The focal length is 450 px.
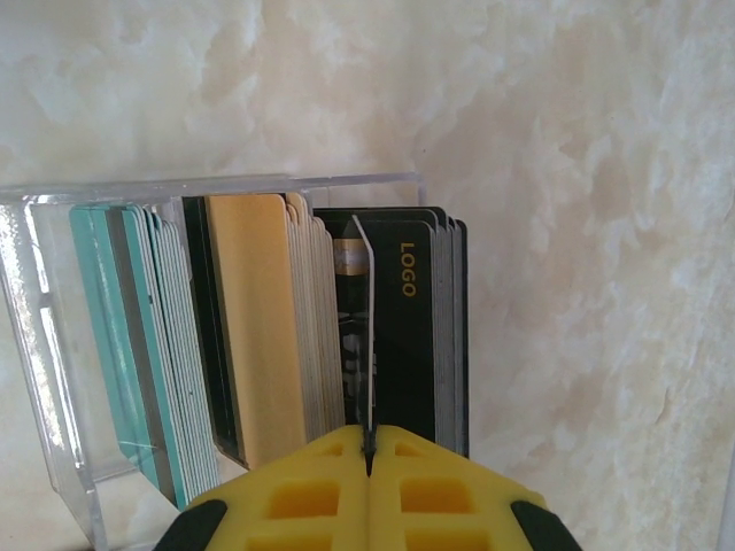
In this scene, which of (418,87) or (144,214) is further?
(418,87)

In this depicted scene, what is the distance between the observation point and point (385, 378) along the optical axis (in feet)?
0.443

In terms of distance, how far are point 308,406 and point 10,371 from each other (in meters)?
0.105

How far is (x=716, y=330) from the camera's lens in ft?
1.122

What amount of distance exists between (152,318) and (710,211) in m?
0.358

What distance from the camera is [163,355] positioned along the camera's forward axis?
4.48 inches

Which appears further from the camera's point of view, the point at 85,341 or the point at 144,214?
the point at 85,341

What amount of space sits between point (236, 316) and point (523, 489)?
9.1cm

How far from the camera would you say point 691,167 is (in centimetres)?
29.2

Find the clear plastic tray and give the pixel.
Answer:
(230,187)

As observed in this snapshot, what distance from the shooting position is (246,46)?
16.1 centimetres

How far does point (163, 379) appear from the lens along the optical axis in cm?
11.5

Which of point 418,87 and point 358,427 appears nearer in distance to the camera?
point 358,427

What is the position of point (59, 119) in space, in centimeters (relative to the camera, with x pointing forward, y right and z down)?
(14.1, -9.7, -5.1)

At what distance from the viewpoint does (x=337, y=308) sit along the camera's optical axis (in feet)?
0.395

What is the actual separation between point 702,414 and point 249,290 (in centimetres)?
39.4

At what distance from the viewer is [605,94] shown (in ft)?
0.805

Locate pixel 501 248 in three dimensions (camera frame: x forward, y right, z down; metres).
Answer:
(0.231, 0.068, -0.016)
